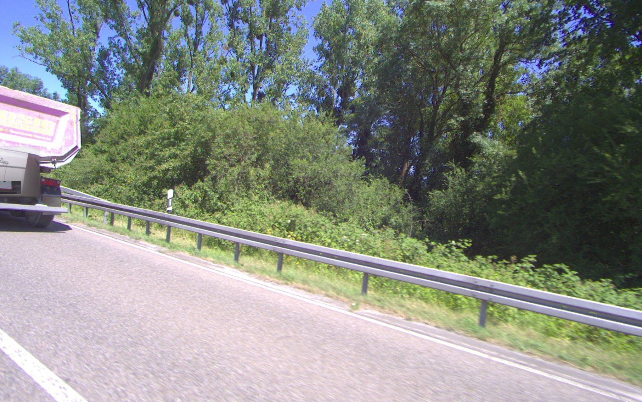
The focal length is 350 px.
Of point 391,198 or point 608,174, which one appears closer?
point 608,174

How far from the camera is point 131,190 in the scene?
16.4 metres

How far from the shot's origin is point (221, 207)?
43.0ft

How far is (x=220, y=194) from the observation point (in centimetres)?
1377

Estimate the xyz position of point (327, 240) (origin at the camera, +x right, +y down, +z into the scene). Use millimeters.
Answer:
(181, 992, 9166)

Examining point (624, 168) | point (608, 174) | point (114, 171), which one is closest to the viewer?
point (624, 168)

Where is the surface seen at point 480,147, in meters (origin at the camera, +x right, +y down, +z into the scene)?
(10.79, -3.45, 23.55)

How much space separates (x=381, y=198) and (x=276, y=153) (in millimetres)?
5960

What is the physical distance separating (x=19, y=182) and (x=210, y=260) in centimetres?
435

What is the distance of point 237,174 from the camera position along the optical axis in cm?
1360

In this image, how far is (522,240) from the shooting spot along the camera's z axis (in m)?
12.5

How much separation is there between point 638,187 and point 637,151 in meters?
1.43

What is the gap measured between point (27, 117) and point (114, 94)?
3280 cm

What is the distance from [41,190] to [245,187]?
7918 mm

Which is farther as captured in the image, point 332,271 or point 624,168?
point 624,168

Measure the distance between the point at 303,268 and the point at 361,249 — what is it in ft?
5.24

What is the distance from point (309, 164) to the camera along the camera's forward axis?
14.3 m

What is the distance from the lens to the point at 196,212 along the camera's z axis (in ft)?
41.7

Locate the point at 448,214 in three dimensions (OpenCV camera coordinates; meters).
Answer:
(7.58, 0.75, 20.63)

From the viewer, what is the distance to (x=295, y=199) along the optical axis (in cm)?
1499

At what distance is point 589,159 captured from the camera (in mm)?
10068

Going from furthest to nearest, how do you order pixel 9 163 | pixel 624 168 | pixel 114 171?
pixel 114 171 > pixel 624 168 > pixel 9 163

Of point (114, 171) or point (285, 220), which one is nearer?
point (285, 220)
